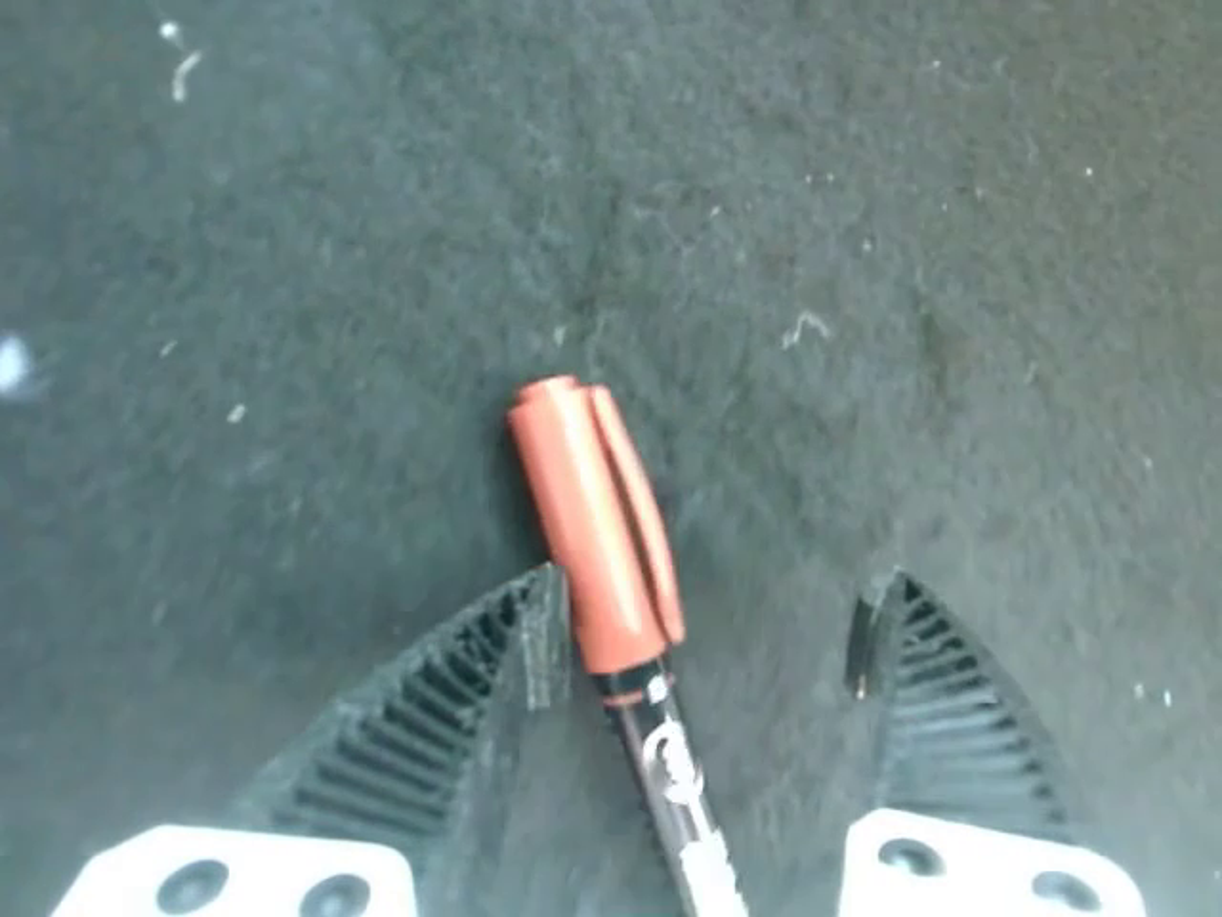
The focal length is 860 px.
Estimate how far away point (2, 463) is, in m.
0.115
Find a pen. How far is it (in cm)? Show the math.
Pixel: (596, 505)
Opposite edges: (585, 665), (682, 635)
Apparent size = √((682 - 585)² + (665 - 635)²) = 102 px
True size ≈ 1.5 cm
Depth = focal length × true size / apparent size = 860 × 1.5 / 102 = 12.6 cm
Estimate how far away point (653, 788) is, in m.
0.128
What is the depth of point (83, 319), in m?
0.119
